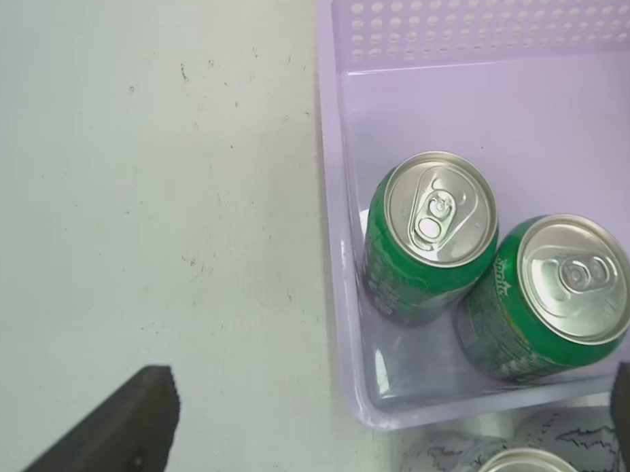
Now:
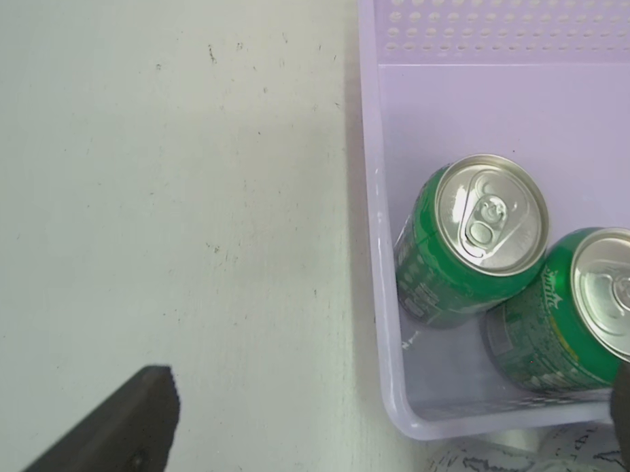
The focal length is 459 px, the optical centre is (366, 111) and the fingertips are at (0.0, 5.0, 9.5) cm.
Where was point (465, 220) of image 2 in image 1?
[414, 216]
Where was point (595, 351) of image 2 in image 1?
[543, 334]
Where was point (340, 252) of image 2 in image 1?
[313, 257]
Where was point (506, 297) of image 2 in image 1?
[461, 288]
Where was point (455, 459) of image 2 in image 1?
[422, 450]
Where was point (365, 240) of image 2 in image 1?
[328, 243]
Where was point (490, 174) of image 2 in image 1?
[438, 170]
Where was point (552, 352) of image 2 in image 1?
[507, 339]
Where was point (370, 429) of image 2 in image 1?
[346, 427]
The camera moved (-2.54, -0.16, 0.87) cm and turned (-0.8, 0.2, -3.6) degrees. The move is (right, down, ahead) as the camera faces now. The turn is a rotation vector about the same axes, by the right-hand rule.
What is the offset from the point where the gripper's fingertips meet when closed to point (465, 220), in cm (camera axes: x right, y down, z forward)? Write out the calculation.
Match in image 1: (414, 216)
Lens distortion: small
Corrected for the turn = (414, 216) rotated by (0.8, -0.2, 3.6) degrees = (406, 212)
Parallax in x = 406 - 465 = -59 px
Pixels from centre = 406 - 366 = 40 px
Depth = (focal length * move right - pixels from centre * move ahead) / parallax = (459 * (-2.54) - 40 * 0.87) / (-59) = (-1165.86 - 34.8) / (-59) = -1200.66 / (-59) = 20.4 cm
Right of the camera ~ 4.3 cm
Down from the camera ~ 4.5 cm
Offset = (right, down, depth) - fingertips = (4.3, 4.5, 20.4) - (0.0, 5.0, 9.5) = (4.3, -0.5, 10.9) cm
If I closed now, would that point be between the fingertips? no
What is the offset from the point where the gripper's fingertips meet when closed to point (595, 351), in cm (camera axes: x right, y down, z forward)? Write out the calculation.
Match in image 1: (543, 334)
Lens distortion: small
Corrected for the turn = (543, 334) rotated by (0.8, -0.2, 3.6) degrees = (526, 336)
Parallax in x = 526 - 595 = -69 px
Pixels from centre = 526 - 366 = 160 px
Depth = (focal length * move right - pixels from centre * move ahead) / parallax = (459 * (-2.54) - 160 * 0.87) / (-69) = (-1165.86 - 139.2) / (-69) = -1305.06 / (-69) = 18.9 cm
Right of the camera ~ 9.4 cm
Down from the camera ~ 9.2 cm
Offset = (right, down, depth) - fingertips = (9.4, 9.2, 18.9) - (0.0, 5.0, 9.5) = (9.4, 4.2, 9.4) cm
If I closed now, would that point be between the fingertips? no
